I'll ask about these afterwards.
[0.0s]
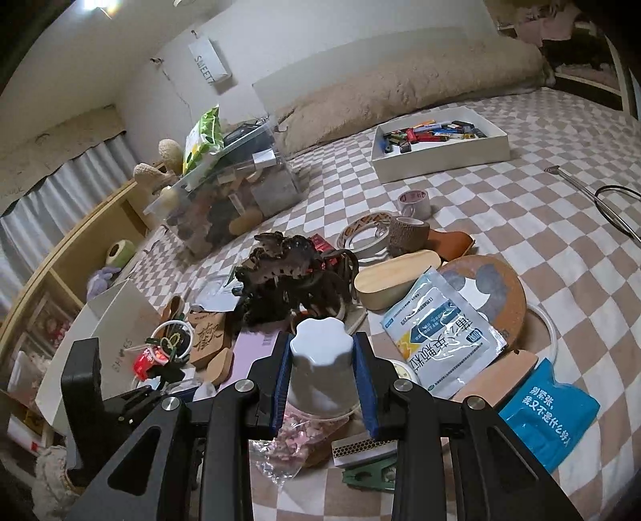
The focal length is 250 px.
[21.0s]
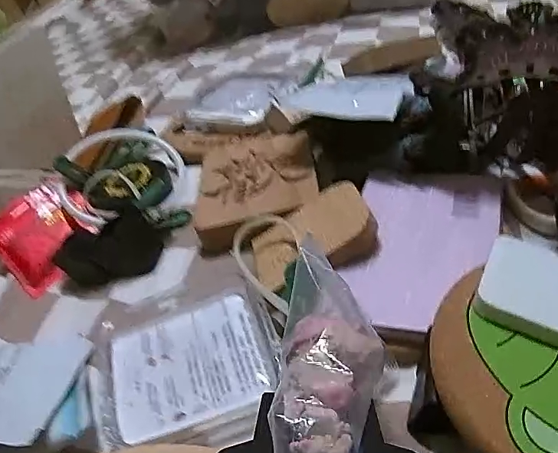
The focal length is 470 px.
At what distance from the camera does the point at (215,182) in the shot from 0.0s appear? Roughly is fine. Approx. 0.48 m.
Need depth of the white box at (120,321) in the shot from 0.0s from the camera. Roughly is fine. Approx. 0.31 m.
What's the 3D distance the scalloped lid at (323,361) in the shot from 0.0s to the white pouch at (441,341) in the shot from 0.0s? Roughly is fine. Approx. 0.11 m.
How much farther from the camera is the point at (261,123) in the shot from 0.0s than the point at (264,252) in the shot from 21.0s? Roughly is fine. 0.26 m.
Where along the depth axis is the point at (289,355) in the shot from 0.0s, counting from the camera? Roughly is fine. Approx. 0.10 m.
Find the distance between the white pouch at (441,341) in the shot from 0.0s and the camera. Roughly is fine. Approx. 0.16 m.
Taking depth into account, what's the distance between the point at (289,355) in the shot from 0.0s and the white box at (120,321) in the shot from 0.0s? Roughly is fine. Approx. 0.39 m.
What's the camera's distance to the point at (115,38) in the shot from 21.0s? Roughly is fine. Approx. 0.62 m.
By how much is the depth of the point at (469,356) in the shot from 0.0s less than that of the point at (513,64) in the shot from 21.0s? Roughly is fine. 0.04 m.
